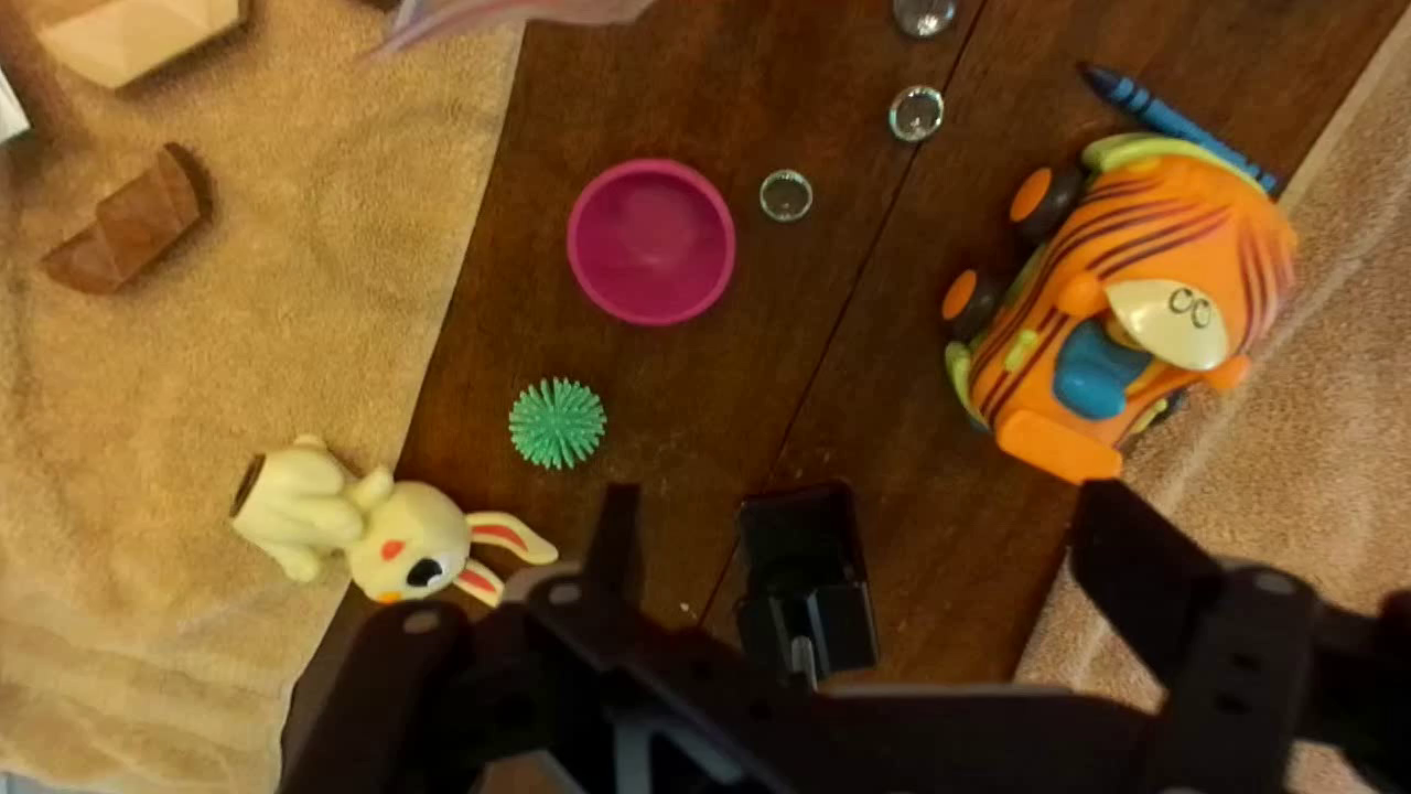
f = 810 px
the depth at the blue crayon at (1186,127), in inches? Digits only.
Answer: 11.2
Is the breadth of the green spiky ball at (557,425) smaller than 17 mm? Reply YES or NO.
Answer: NO
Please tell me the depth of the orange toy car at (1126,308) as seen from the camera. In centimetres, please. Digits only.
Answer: 25.8
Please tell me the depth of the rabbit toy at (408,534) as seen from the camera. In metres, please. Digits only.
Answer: 0.347
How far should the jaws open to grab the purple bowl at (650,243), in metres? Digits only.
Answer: 0.060
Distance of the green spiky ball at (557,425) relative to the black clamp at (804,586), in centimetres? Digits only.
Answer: 12.0
